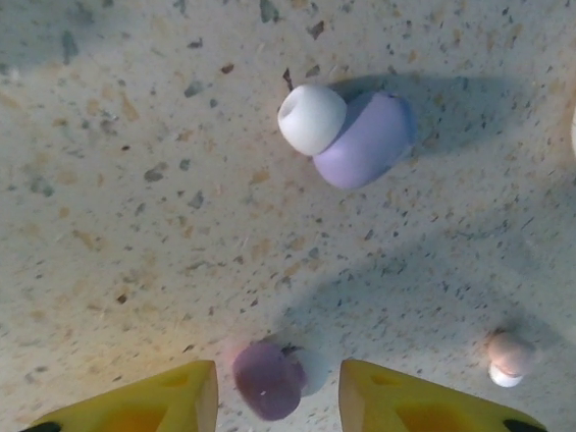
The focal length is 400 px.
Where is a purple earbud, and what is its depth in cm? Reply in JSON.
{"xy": [268, 378], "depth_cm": 9.5}
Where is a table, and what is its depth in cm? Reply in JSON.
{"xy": [98, 189], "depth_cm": 7.0}
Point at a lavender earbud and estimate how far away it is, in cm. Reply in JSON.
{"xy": [363, 143], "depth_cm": 7.2}
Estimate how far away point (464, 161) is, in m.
0.104
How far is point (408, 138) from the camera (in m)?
0.074
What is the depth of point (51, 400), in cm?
8.6
